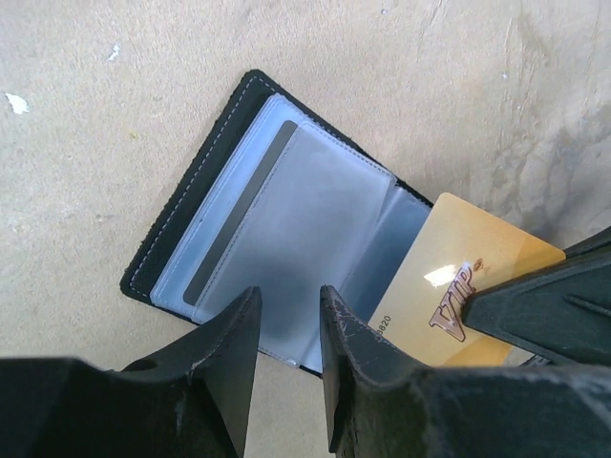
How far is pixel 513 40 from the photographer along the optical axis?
7.83 inches

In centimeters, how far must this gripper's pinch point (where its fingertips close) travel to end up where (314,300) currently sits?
2.5

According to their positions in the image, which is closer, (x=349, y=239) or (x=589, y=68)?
(x=349, y=239)

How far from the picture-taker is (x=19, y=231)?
0.132m

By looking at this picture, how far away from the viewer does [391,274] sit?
0.181 meters

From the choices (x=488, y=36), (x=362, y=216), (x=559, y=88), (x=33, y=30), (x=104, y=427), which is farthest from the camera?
(x=559, y=88)

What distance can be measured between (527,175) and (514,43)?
73mm

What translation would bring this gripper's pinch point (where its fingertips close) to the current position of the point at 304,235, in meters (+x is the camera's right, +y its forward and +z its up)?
(0.005, 0.016, 0.024)

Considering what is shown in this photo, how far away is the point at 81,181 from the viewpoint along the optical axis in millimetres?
136

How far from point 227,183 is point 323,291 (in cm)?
5.7

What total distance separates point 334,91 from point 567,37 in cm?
15.4

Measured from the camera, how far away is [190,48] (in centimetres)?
14.3

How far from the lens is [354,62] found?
0.551 ft

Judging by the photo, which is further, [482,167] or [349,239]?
[482,167]

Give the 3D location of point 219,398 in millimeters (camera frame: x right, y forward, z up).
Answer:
(-19, 75, -34)

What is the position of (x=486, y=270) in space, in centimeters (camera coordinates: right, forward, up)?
(7.0, 14.7, -1.5)

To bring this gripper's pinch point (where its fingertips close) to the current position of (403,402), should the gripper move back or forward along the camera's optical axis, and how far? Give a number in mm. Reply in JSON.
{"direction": "back", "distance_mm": 106}

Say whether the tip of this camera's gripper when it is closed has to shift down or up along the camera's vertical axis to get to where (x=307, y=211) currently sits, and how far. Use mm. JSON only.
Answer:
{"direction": "up", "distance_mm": 34}

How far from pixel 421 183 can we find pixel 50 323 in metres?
0.175

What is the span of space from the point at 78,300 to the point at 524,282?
0.170m

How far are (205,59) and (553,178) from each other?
21.0cm

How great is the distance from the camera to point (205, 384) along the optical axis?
0.065 m

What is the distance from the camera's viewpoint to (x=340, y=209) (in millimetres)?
167

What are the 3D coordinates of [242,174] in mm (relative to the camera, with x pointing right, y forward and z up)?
(-27, 149, 23)

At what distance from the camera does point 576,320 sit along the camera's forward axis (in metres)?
0.135

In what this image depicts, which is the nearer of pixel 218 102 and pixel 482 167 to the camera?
pixel 218 102

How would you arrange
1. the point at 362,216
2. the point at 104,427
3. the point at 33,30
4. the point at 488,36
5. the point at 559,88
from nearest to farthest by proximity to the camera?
the point at 104,427 → the point at 33,30 → the point at 362,216 → the point at 488,36 → the point at 559,88
